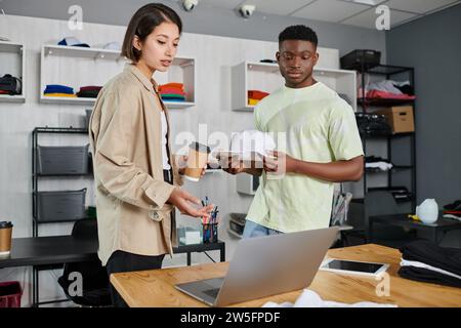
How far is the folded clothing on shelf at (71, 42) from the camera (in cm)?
335.9
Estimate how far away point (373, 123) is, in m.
4.39
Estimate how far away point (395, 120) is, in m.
4.57
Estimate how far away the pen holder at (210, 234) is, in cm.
274.8
